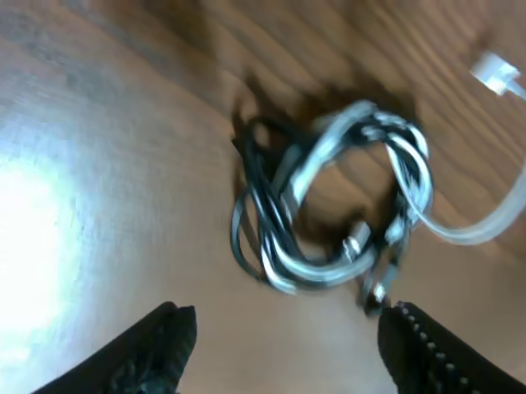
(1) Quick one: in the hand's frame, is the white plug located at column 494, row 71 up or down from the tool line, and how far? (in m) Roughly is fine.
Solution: It's 0.05 m up.
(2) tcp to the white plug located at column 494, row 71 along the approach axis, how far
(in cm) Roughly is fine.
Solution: Approx. 15 cm.
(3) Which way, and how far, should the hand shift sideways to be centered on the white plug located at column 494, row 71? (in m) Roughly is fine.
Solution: 0.12 m to the right, approximately.
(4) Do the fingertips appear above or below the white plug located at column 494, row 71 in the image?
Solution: In the image, the fingertips are below the white plug located at column 494, row 71.
